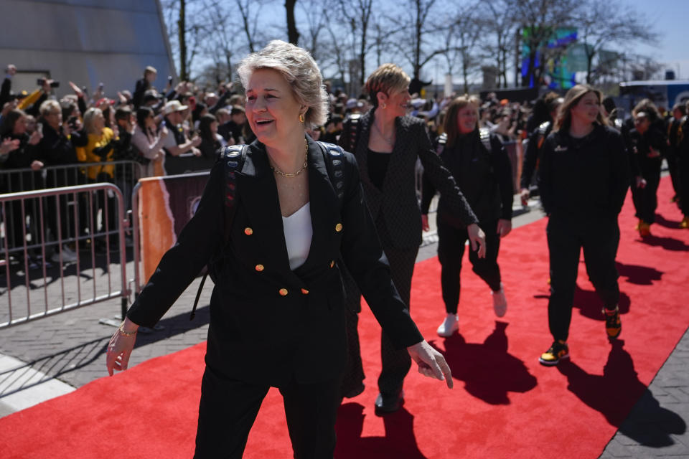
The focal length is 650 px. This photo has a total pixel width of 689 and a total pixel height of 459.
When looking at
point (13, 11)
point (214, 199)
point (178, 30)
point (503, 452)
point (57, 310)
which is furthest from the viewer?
point (178, 30)

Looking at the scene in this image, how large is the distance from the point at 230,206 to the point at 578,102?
11.2 feet

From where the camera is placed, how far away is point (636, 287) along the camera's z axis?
7.16 m

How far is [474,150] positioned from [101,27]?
15380mm

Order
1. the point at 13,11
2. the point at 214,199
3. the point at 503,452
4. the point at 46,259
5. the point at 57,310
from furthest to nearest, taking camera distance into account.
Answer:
the point at 13,11
the point at 46,259
the point at 57,310
the point at 503,452
the point at 214,199

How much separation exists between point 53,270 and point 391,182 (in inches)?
208

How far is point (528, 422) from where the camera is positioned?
13.2 ft

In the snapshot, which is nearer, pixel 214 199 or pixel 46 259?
pixel 214 199

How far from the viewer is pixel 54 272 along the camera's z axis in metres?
7.61

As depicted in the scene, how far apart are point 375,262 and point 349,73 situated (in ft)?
119

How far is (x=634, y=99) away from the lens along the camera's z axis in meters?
30.3

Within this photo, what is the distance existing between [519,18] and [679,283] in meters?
28.1

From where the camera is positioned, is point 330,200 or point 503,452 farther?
point 503,452

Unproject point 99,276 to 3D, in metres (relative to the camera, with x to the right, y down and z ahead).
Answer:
(-2.80, 0.54, 7.45)

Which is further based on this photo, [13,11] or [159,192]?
[13,11]

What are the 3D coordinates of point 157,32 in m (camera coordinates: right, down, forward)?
(-5.54, -5.84, 19.30)

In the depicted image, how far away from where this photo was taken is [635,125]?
10508 mm

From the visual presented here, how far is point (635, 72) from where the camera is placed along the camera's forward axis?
1574 inches

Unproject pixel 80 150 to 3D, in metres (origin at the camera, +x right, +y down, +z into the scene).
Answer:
(-3.47, -1.04, 8.55)

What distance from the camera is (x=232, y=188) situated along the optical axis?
7.39 feet

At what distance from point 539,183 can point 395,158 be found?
161 centimetres

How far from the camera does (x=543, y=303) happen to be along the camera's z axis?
6.57 metres

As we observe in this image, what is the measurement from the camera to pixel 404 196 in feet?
13.3
